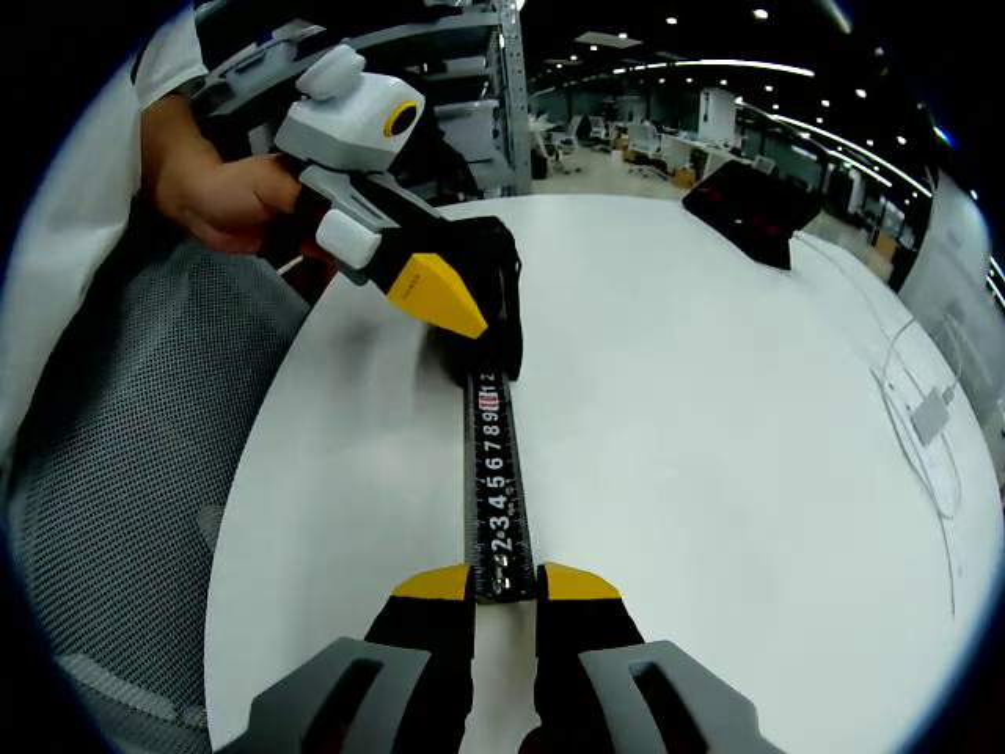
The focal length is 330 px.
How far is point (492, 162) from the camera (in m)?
1.004
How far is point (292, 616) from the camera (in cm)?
11.0
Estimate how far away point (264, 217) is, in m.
0.148
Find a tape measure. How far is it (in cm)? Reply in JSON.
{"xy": [500, 556], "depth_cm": 11.1}
